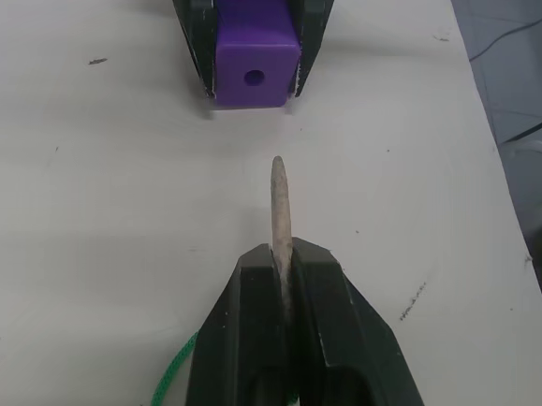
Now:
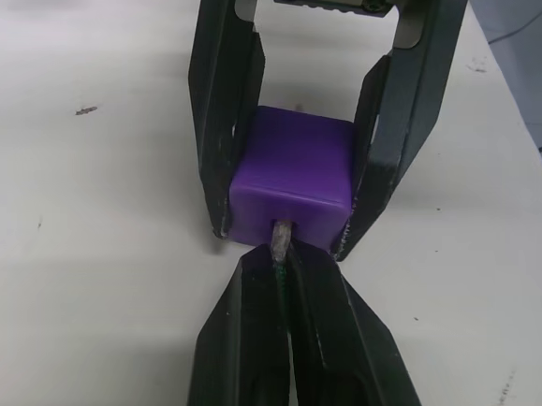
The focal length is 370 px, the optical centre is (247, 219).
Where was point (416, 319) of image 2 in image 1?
[355, 220]
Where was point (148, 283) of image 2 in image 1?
[142, 184]
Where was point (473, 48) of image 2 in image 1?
[441, 12]
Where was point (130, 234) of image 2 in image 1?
[129, 148]
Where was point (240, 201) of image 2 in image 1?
moved
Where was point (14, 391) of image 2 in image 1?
[37, 253]
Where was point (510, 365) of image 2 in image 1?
[427, 256]
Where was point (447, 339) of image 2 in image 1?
[379, 235]
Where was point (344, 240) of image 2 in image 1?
moved
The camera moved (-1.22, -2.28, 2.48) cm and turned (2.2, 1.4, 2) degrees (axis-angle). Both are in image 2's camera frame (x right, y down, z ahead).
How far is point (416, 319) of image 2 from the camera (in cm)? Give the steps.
Same point in image 1: (355, 220)
Lens distortion: small
Corrected for the turn = (355, 220) rotated by (-2.2, -1.4, -2) degrees = (346, 231)
Disparity in y = 231 − 319 = -88 px
Pixels from centre = 231 − 219 = 12 px
Depth = (focal length × move down − pixels from centre × move ahead) ÷ disparity = (370 × (-2.28) − 12 × 2.48) ÷ (-88) = (-843.6 − 29.76) ÷ (-88) = -873.36 ÷ (-88) = 9.9 cm
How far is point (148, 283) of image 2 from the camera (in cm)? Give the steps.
Same point in image 1: (142, 184)
Lens distortion: small
Corrected for the turn = (142, 184) rotated by (-2.2, -1.4, -2) degrees = (132, 202)
Disparity in y = 202 − 283 = -81 px
Pixels from centre = 202 − 219 = -17 px
Depth = (focal length × move down − pixels from centre × move ahead) ÷ disparity = (370 × (-2.28) − (-17) × 2.48) ÷ (-81) = (-843.6 − (-42.16)) ÷ (-81) = -801.44 ÷ (-81) = 9.9 cm
